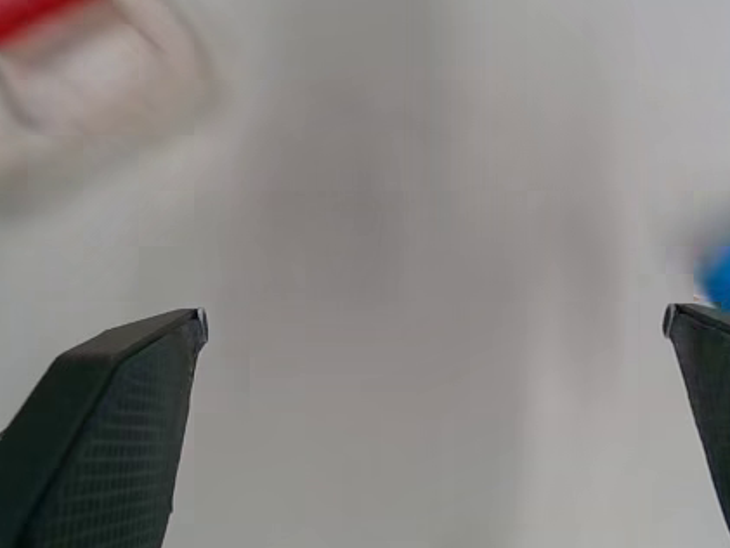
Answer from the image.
Q1. What's the depth to the spot at pixel <101, 479>?
A1. 6.9 centimetres

Q2. Estimate depth: the spot at pixel <671, 224>.
A2. 16.2 centimetres

Q3. What is the Euclidean distance between the spot at pixel <108, 117> and the spot at pixel <99, 172>?
A3. 1.5 centimetres

Q4. Find the real distance, not the image one, between the spot at pixel <436, 37> and the spot at pixel <101, 479>.
A4. 14.6 centimetres

Q5. What's the range from the camera to the spot at pixel <108, 117>?
A5. 16.9 centimetres

Q6. Guess how far the spot at pixel <99, 172> is from the lens.
A6. 16.4 centimetres

Q7. dist the spot at pixel <531, 394> to the spot at pixel <671, 224>?
A7. 5.6 centimetres

